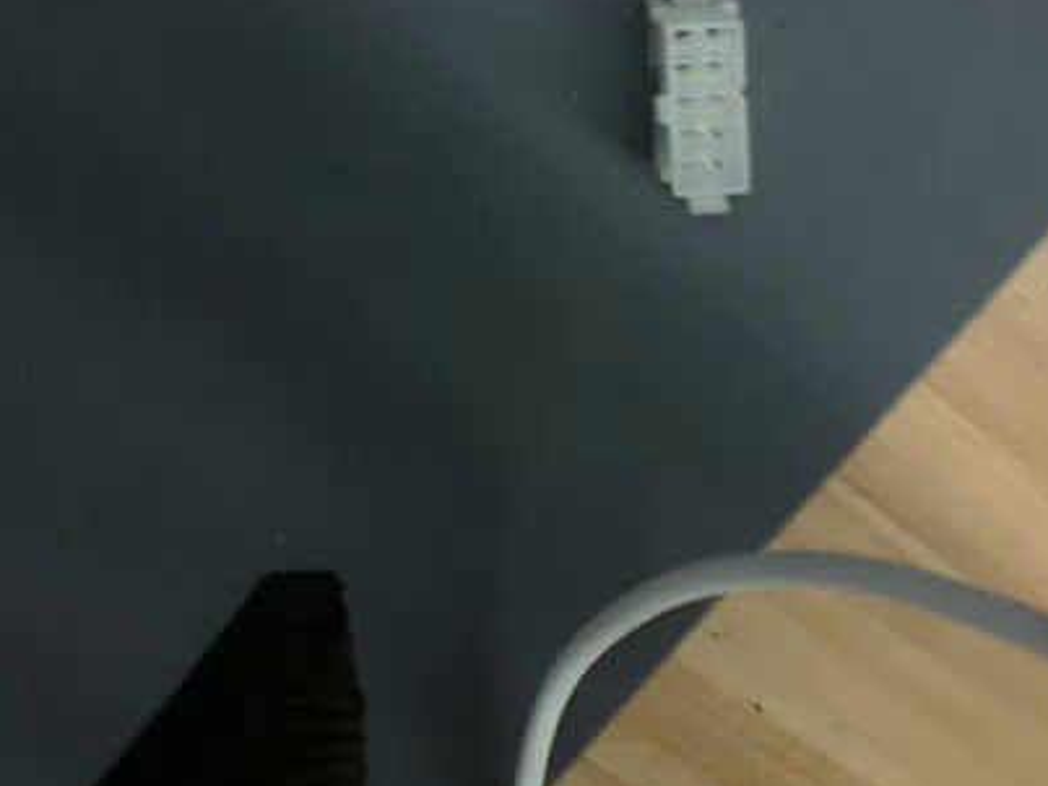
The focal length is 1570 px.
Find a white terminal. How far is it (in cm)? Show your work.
Location: (700, 97)
Edges: (653, 98), (747, 93)
Size in pixels = sqrt((747 - 653)^2 + (98 - 93)^2) = 94 px
True size ≈ 1.3 cm
Distance from the camera = focal length * true size / size in pixels = 1570 * 1.3 / 94 = 21.7 cm
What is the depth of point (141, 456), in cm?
23.3
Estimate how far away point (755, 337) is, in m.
0.234
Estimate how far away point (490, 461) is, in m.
0.237
